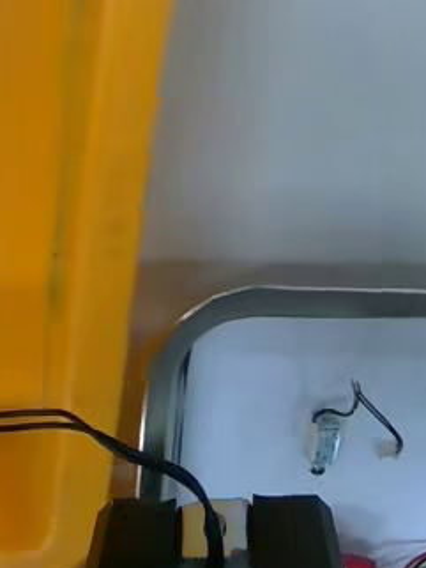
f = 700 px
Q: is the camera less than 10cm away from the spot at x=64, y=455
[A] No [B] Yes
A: A
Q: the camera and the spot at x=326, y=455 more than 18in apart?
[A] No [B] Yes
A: A
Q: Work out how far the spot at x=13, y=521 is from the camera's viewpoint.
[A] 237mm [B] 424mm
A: A
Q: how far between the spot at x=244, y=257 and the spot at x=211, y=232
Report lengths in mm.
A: 17mm
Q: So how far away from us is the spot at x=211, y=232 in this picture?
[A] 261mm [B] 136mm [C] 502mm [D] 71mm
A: A
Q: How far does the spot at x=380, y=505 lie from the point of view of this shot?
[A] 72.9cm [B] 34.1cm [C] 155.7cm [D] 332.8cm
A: B
